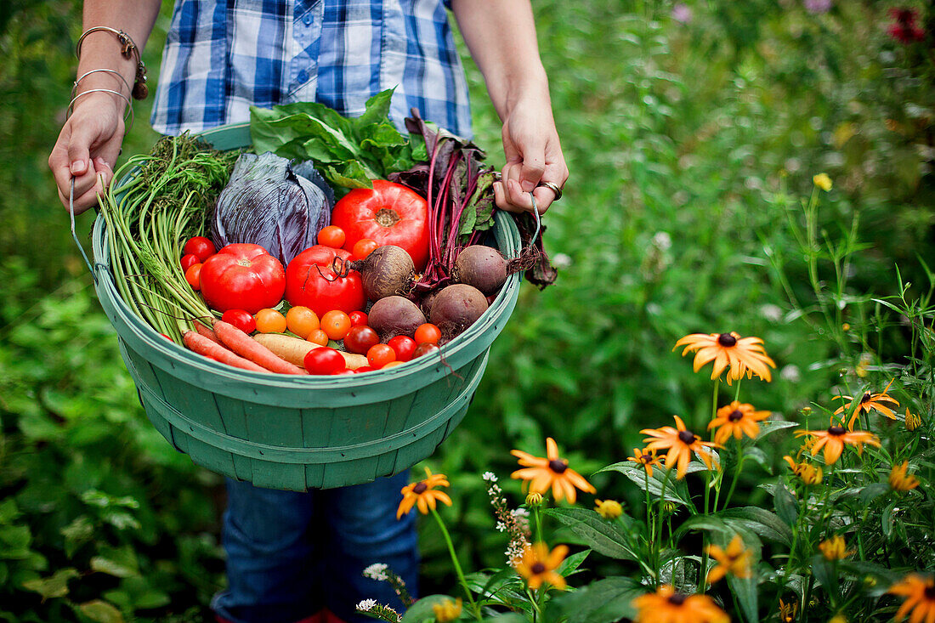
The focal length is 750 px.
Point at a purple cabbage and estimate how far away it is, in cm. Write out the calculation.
Pixel: (272, 206)
Edge pixels: (214, 210), (334, 202)
Size in pixels = √((334 − 214)² + (210 − 202)²) = 120 px
Actual size ≈ 13.0 cm
Distance = focal length × actual size / size in pixels = 750 × 13.0 / 120 = 81.2 cm
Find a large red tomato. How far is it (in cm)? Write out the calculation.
Pixel: (385, 218)
Edge pixels: (337, 202), (427, 233)
Size in pixels = √((427 − 337)² + (233 − 202)²) = 95 px
Actual size ≈ 10.4 cm
Distance = focal length × actual size / size in pixels = 750 × 10.4 / 95 = 82.1 cm
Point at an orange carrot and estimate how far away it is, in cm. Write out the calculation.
Pixel: (253, 349)
Edge pixels: (214, 326), (307, 373)
Size in pixels = √((307 − 214)² + (373 − 326)²) = 104 px
Actual size ≈ 9.7 cm
Distance = focal length × actual size / size in pixels = 750 × 9.7 / 104 = 70.0 cm
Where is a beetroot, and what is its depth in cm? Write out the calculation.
Pixel: (386, 272)
Edge pixels: (361, 276), (414, 268)
Size in pixels = √((414 − 361)² + (276 − 268)²) = 54 px
Actual size ≈ 5.4 cm
Distance = focal length × actual size / size in pixels = 750 × 5.4 / 54 = 75.0 cm
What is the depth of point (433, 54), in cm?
89.7
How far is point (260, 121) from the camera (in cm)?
83.1
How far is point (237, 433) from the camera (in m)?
0.639
